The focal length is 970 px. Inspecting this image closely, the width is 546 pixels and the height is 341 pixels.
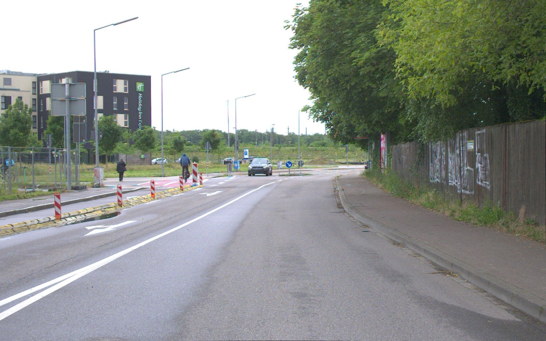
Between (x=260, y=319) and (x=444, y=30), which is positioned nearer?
(x=260, y=319)

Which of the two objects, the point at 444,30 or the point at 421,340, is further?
the point at 444,30

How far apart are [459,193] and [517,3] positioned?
14.9 metres

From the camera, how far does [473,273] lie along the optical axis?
12569 mm

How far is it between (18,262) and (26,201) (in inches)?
886

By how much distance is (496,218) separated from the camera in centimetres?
1929

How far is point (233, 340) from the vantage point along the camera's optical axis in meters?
8.46

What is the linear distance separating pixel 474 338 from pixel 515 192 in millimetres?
11440

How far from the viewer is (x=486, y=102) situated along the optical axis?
27.9 metres

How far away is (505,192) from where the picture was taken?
2055 cm

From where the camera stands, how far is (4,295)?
1095cm

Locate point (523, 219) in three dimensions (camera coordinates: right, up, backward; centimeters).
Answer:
(495, -101, -1909)

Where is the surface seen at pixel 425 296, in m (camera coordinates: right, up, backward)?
(1.79, -1.50, -11.34)

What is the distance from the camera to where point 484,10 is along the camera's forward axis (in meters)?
10.8

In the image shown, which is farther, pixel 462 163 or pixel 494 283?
pixel 462 163

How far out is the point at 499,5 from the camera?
35.2ft

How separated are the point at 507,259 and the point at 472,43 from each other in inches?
156

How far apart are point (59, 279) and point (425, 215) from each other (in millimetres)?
13465

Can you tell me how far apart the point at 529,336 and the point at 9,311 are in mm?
5044

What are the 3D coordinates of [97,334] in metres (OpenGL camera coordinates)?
(-1.55, -1.48, -8.68)

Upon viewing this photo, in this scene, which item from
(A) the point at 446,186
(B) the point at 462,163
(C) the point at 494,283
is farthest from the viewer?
(A) the point at 446,186

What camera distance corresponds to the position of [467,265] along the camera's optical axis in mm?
13521

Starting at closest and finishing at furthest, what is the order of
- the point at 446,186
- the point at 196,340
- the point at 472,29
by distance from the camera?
the point at 196,340 → the point at 472,29 → the point at 446,186
